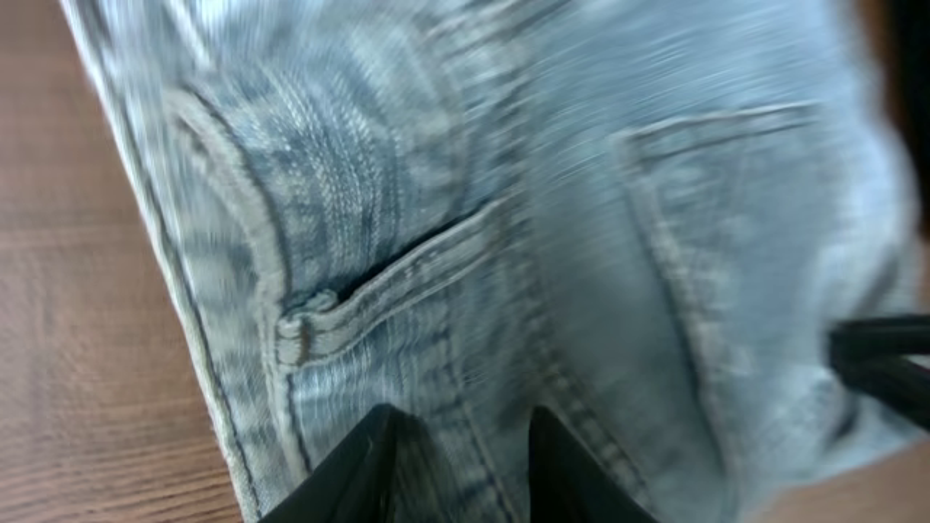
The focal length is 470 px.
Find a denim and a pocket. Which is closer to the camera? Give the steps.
Denim: pixel (509, 205), depth ≈ 14.8 cm
Pocket: pixel (327, 324), depth ≈ 12.2 cm
Depths: 12.2 < 14.8
Answer: pocket
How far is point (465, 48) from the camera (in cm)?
14.4
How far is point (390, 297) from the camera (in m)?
0.129
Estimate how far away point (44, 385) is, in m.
0.109
